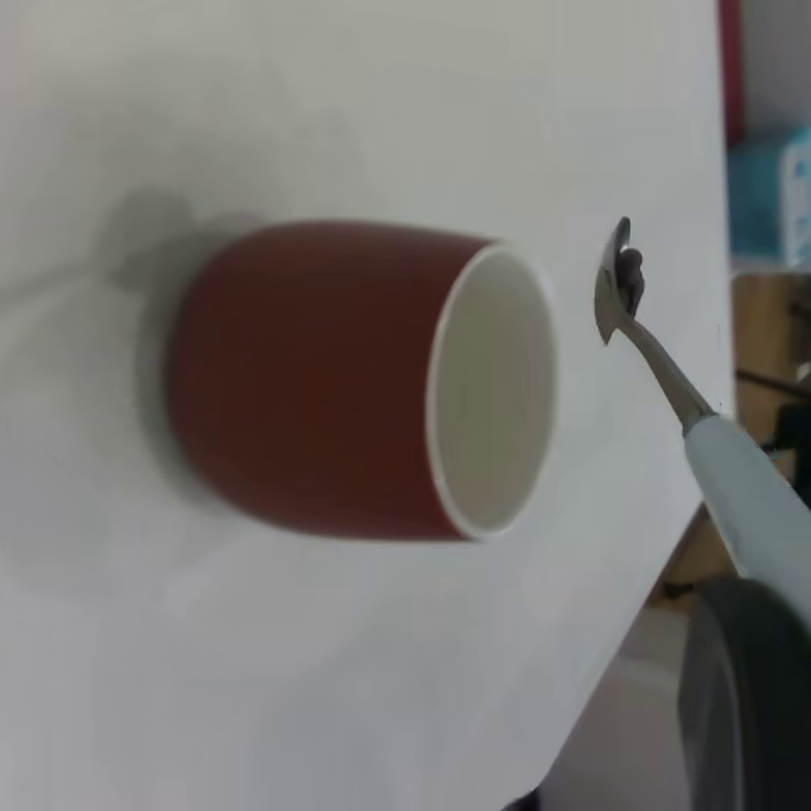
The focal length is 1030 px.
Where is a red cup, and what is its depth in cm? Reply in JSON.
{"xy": [364, 367], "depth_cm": 25.0}
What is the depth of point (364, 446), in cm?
25.1
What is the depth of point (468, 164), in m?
0.434
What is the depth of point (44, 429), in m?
0.261
